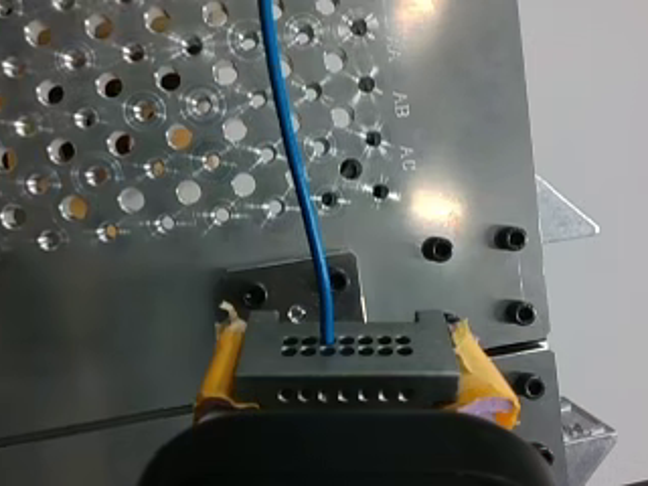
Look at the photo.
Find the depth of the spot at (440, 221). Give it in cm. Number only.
23.4
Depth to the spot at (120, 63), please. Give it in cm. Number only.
21.6
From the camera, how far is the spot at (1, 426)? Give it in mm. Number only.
221
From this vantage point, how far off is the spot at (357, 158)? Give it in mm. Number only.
229
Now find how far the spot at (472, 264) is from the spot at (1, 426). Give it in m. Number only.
0.184
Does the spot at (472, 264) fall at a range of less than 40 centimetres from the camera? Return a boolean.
True
